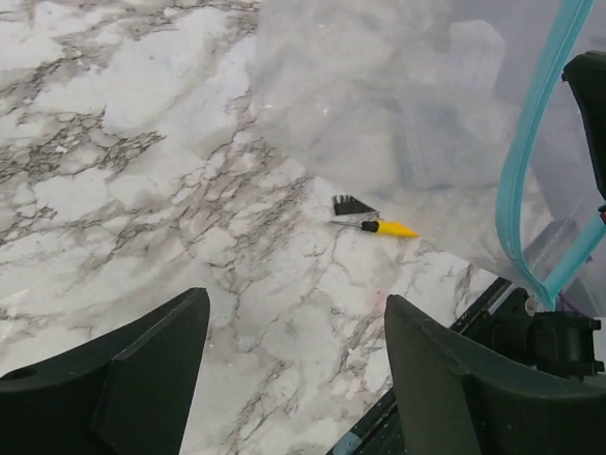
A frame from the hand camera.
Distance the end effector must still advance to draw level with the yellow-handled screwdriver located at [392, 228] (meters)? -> 0.275
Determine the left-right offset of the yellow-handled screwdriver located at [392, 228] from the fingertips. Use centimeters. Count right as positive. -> 11.0
